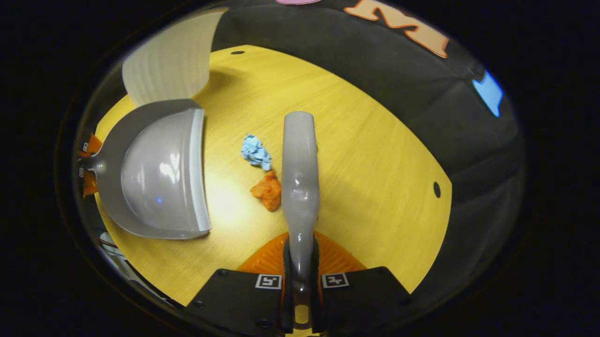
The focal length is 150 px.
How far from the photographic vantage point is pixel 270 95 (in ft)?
0.68

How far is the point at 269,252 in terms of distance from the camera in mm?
104

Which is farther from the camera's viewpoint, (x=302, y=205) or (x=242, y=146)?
(x=242, y=146)

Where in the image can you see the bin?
[168,65]

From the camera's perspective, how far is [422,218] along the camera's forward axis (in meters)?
0.20

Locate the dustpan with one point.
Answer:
(154, 173)

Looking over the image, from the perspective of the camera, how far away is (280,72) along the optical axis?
23.9cm

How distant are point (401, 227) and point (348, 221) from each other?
0.10 m

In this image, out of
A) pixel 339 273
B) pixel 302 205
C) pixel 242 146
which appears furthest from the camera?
pixel 242 146

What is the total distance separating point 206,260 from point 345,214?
16.5 centimetres

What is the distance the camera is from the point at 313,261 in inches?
3.88

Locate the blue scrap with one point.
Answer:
[255, 150]

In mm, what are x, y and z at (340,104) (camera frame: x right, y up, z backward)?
(78, 159, -235)

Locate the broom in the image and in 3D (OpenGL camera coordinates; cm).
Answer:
(300,164), at (0.3, 1.7, -12.3)

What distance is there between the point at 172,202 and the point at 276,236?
0.409 feet

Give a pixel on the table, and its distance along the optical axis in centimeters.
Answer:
(375,187), 18.8 centimeters

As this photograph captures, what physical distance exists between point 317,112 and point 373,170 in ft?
0.42

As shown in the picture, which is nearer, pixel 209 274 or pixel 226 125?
pixel 209 274

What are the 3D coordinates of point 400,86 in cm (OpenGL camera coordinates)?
(27.5, 29.1, -26.2)

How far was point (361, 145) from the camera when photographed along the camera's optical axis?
20.8 centimetres

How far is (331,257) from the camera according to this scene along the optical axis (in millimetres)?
95

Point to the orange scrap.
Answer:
(268,190)

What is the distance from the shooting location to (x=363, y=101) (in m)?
0.26
